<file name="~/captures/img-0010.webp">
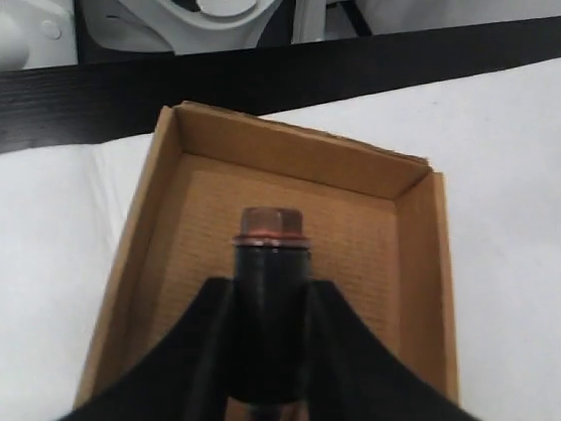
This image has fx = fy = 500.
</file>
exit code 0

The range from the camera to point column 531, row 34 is three hundred ninety-nine millimetres.
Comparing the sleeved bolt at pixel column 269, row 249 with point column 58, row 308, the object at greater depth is point column 58, row 308.
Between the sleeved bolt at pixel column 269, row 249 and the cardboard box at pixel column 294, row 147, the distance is one hundred sixty-nine millimetres.
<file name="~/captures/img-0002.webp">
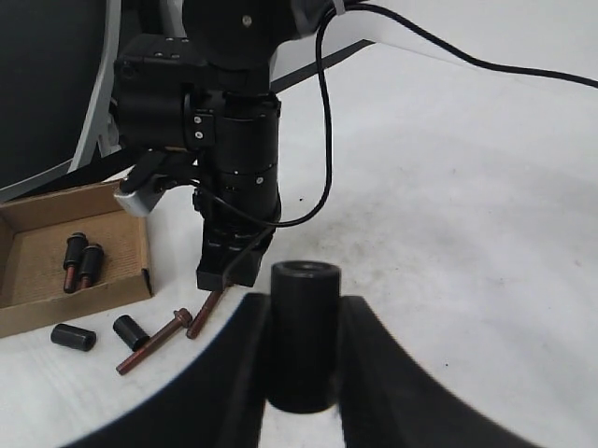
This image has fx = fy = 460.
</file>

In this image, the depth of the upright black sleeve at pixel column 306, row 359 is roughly one hundred eight millimetres.
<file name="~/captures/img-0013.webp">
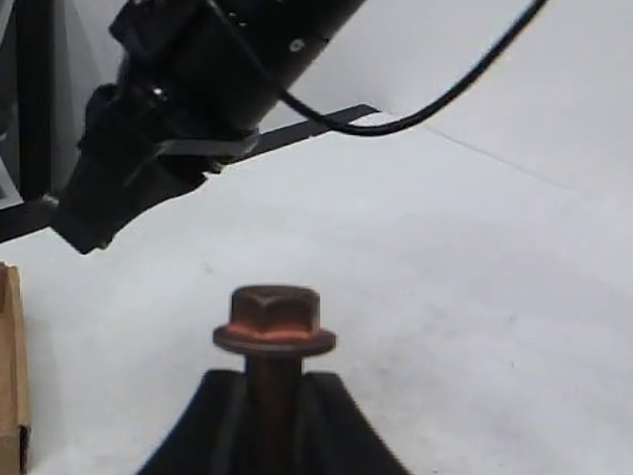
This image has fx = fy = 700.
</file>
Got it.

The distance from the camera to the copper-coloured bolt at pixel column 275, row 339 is one hundred eight millimetres.
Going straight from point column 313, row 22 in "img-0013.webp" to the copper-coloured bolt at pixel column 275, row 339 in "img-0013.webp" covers one hundred ninety millimetres.
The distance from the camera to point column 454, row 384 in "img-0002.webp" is three hundred seventy-eight millimetres.
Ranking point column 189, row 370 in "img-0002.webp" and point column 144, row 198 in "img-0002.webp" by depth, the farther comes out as point column 144, row 198 in "img-0002.webp".
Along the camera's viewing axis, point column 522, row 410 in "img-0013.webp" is five hundred ten millimetres out.
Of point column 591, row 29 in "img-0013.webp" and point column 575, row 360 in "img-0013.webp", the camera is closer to point column 575, row 360 in "img-0013.webp".
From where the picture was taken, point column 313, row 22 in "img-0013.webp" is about two hundred seventy millimetres away.
